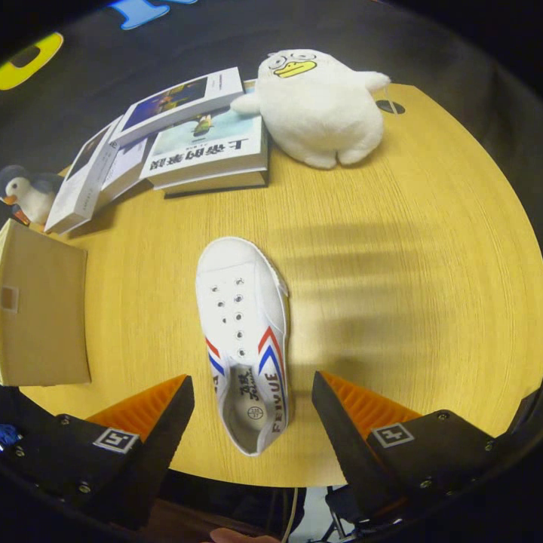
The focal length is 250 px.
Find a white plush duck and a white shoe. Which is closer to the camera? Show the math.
White plush duck: at (319, 105), depth ≈ 18.8 cm
White shoe: at (243, 332), depth ≈ 21.7 cm
Compare the depths: 18.8 < 21.7
Closer: white plush duck
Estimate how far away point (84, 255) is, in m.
0.376
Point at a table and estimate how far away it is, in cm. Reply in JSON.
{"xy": [410, 286], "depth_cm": 23.0}
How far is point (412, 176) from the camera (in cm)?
25.7
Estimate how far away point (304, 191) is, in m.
0.290
